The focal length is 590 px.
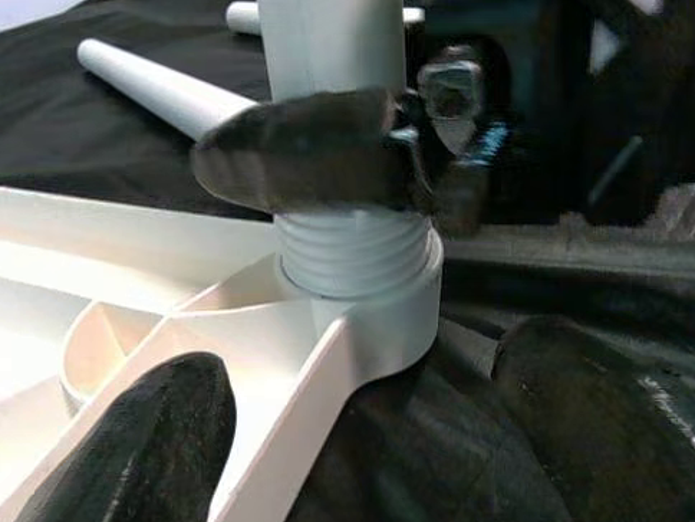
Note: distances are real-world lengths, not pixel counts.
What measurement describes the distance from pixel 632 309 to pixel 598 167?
109mm

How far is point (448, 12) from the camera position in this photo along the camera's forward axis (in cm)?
12.6

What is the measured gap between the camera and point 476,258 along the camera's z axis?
0.766 ft

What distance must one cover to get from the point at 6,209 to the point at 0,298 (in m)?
0.057

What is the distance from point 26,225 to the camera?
25.0 centimetres

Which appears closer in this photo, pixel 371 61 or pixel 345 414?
pixel 371 61

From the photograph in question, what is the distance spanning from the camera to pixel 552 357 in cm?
8.9

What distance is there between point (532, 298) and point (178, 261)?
0.440 feet

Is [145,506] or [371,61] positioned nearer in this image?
[145,506]

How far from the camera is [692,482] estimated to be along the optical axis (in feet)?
0.202

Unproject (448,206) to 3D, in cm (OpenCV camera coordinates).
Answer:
(2.1, -1.1, 12.4)

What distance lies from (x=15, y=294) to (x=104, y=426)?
0.165 m

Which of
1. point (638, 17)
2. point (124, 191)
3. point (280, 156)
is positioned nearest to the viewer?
point (638, 17)

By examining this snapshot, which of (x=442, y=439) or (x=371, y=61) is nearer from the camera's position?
(x=371, y=61)

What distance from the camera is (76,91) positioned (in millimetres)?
413

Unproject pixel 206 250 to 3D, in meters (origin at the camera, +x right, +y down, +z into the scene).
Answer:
(-0.053, -0.004, 0.217)

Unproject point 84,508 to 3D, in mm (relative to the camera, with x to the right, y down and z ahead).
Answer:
(-27, 26, 57)

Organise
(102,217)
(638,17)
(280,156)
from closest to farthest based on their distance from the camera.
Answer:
(638,17) < (280,156) < (102,217)

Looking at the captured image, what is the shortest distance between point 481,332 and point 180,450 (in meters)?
0.150

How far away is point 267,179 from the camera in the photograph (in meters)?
0.142

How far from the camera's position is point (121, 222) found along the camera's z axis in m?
0.225

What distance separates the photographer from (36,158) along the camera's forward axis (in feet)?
1.134
